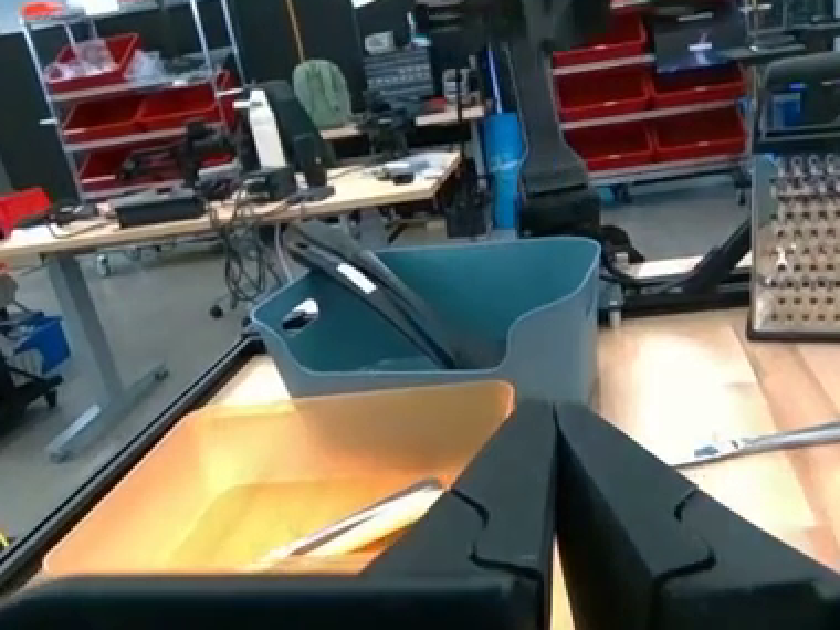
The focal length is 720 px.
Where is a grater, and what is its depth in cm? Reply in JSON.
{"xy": [823, 173], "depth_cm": 63.4}
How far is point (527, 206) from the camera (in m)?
0.723
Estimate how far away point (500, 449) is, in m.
0.087
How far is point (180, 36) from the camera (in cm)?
485.2
